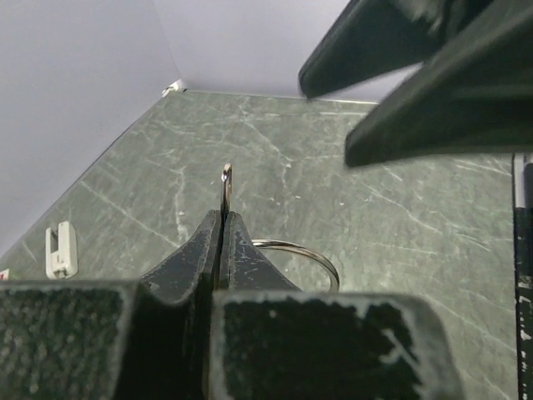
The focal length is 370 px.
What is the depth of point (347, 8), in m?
0.14
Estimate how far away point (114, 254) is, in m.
0.56
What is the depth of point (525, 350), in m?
0.36
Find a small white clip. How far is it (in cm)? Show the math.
Position in the image: (61, 245)
Edges: (45, 251), (76, 249)
Apparent span = √((76 − 45)² + (251 − 249)²) = 31 px
Real span ≈ 4.5 cm
Distance = focal length × real span ÷ apparent span = 370 × 4.5 ÷ 31 = 53.7 cm
